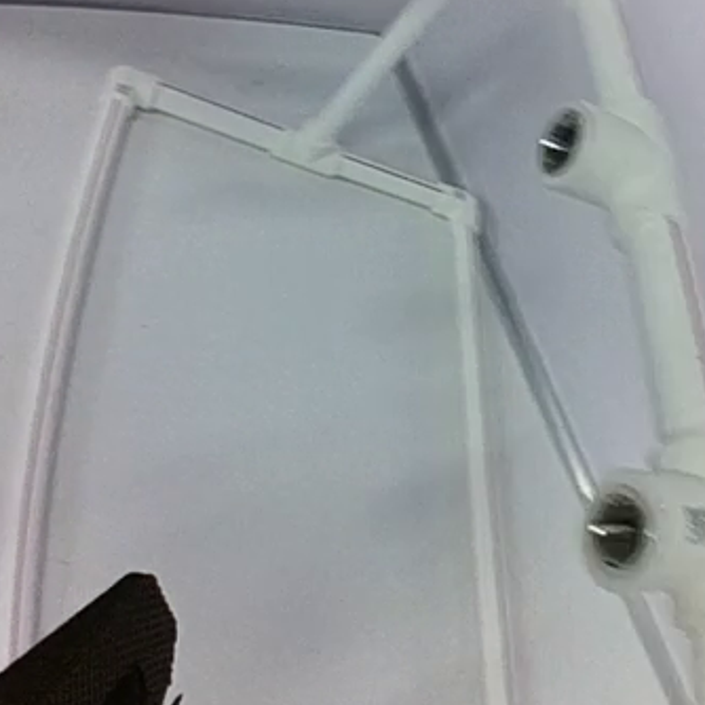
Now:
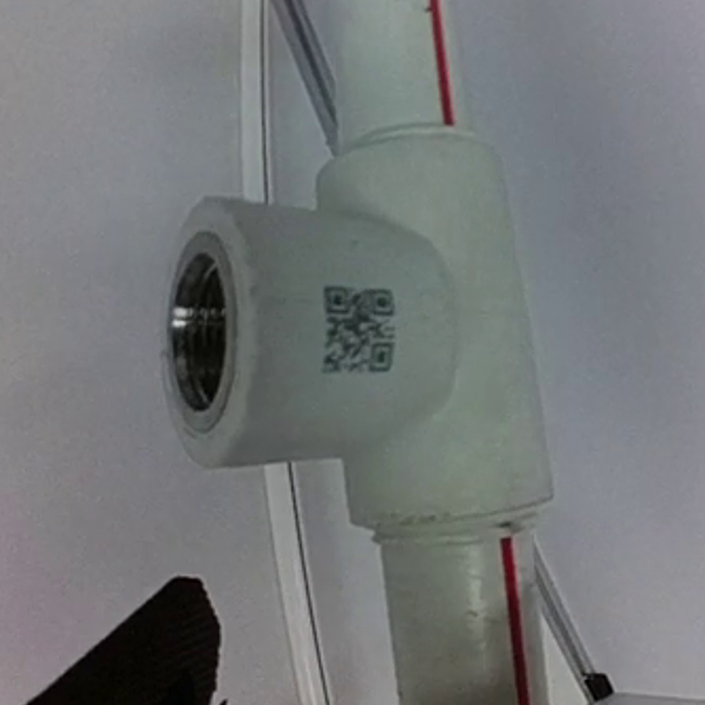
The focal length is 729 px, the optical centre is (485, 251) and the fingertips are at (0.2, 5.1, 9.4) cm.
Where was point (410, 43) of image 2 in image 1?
[694, 378]
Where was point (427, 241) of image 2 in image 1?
out of view
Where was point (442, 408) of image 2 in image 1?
out of view
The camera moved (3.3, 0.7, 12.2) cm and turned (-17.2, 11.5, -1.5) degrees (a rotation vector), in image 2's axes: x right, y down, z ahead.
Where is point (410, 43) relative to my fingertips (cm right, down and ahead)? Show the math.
Same point in image 1: (694, 378)
Lens distortion: too large to triangulate
Depth: about 12.4 cm
Right of the camera = (x - centre x) * depth / focal length = (410 - 485) * 12.4 / 729 = -1.3 cm
Down from the camera = (y - centre y) * depth / focal length = (43 - 251) * 12.4 / 729 = -3.5 cm
Offset = (right, down, depth) - fingertips = (-1.3, -3.5, 12.4) - (0.2, 5.1, 9.4) = (-1.5, -8.6, 3.0) cm
Would closing now pinch that exact spot? no
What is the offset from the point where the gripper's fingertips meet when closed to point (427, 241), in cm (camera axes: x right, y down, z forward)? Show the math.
Same point in image 1: out of view, so can't triangulate
Depth: about 11.2 cm
Right of the camera = (x - centre x) * depth / focal length = (427 - 485) * 11.2 / 729 = -0.9 cm
Down from the camera = (y - centre y) * depth / focal length = (241 - 251) * 11.2 / 729 = -0.2 cm
Offset = (right, down, depth) - fingertips = (-0.9, -0.2, 11.2) - (0.2, 5.1, 9.4) = (-1.1, -5.3, 1.8) cm
Would closing now pinch that exact spot? no
